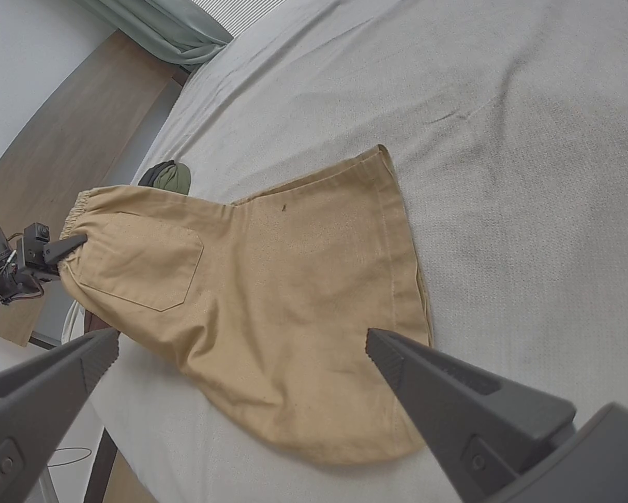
When you look at this photo, can you tell me which of the two, point (432, 37) or point (31, 324), is positioned farther away from the camera that took it? Return JSON.
Answer: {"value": "point (31, 324)"}
Judge whether point (253, 223) lies more than 20 inches away from the camera. Return JSON.
Answer: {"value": false}
Taking 1 inch as the threshold, is point (72, 405) beyond it from the camera? Return JSON.
Answer: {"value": true}
does the camera sit more than 12 inches from point (322, 41)
Return JSON.
Answer: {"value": true}
What distance separates point (222, 415) from the camera (inches)? Return JSON.
Answer: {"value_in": 9.8}
